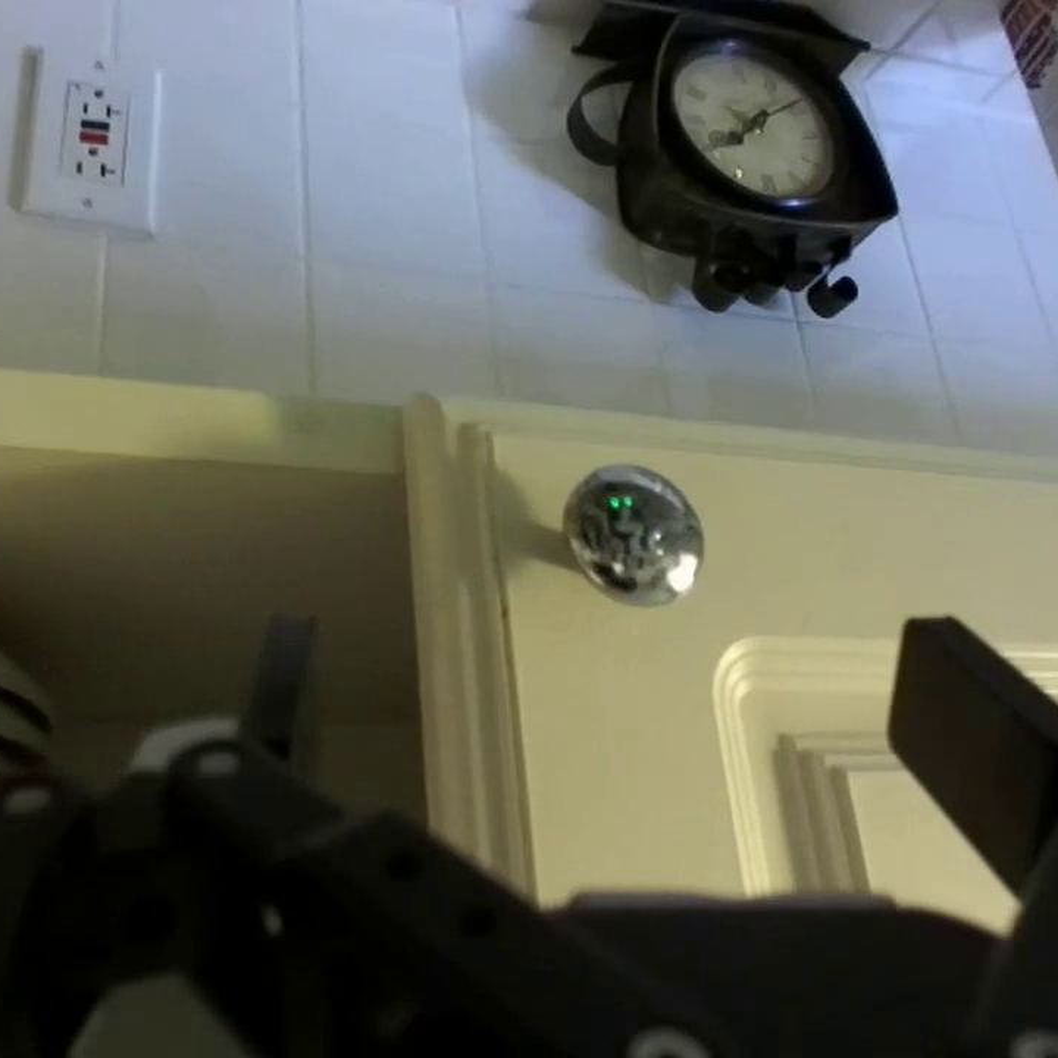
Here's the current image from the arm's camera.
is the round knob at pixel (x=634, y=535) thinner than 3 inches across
yep
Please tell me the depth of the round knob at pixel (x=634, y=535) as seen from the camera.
Its depth is about 8.5 inches.
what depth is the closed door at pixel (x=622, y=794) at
About 8.3 inches.
